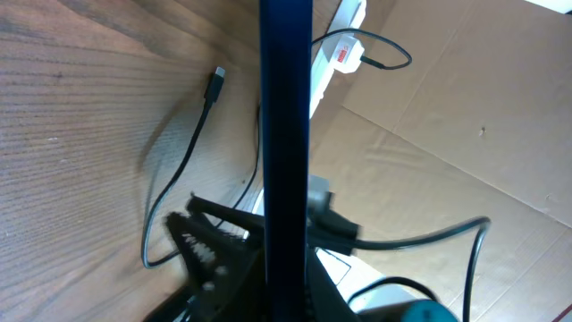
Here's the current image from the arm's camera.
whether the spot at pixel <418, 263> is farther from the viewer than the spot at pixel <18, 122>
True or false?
True.
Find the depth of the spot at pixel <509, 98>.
28.5 inches.
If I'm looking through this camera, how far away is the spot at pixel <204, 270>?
8.5 inches.
